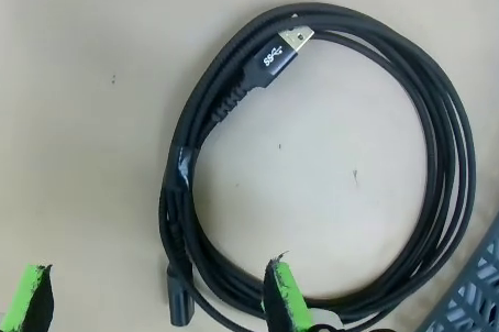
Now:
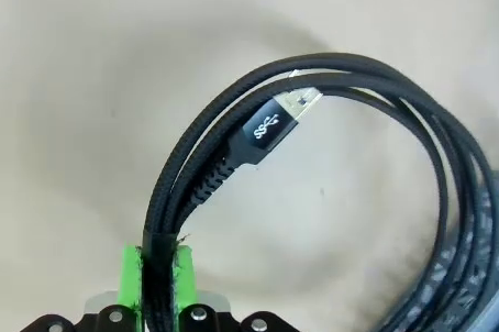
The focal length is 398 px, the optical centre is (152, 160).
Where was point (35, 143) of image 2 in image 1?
[28, 118]
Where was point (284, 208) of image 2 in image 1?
[312, 194]
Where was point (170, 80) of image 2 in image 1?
[179, 44]
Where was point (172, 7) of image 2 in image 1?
out of view
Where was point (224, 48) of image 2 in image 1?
[239, 8]
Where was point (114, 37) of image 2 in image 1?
out of view
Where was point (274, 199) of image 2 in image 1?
[300, 183]
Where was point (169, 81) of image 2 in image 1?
[177, 45]
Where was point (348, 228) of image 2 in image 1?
[385, 218]
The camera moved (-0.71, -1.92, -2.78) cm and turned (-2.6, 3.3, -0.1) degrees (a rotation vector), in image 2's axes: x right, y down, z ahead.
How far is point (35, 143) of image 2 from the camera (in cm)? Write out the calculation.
Match in image 1: (28, 118)
Lens distortion: small
Without the rotation = (28, 118) rotated by (2.6, -3.3, 0.1) degrees = (2, 98)
Disparity in y = 98 - 143 = -45 px
Pixels from centre = 98 - 160 = -62 px
Depth = (focal length * move down - pixels from centre * move ahead) / disparity = (398 * (-1.92) - (-62) * (-2.78)) / (-45) = (-764.16 - 172.36) / (-45) = -936.52 / (-45) = 20.8 cm
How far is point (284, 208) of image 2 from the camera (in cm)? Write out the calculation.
Match in image 1: (312, 194)
Lens distortion: too large to triangulate
Estimated depth ~ 22.0 cm
